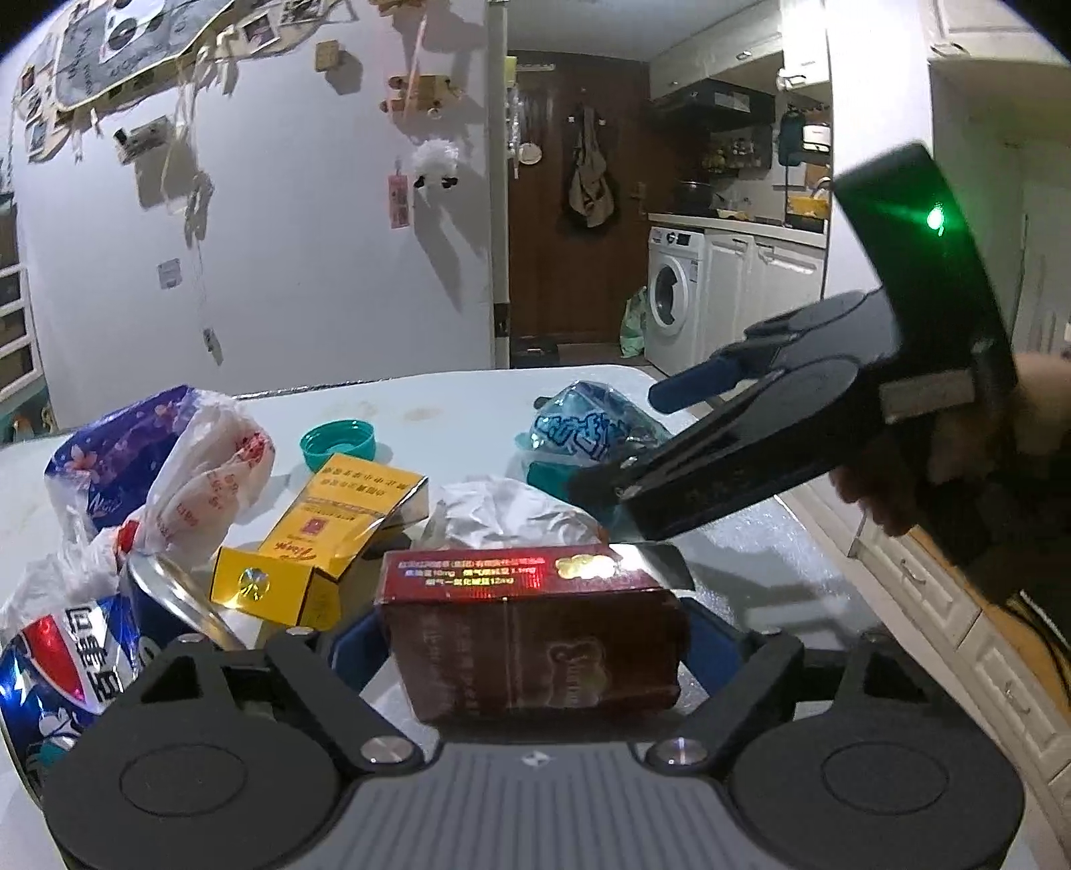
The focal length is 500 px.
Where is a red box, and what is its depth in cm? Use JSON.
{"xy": [492, 632], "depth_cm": 11.9}
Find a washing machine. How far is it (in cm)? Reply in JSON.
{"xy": [675, 342], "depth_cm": 253.3}
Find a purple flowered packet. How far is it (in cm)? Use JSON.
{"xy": [106, 469], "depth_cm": 20.9}
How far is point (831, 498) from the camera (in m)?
1.422
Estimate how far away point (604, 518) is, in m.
0.179
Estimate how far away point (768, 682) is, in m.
0.075
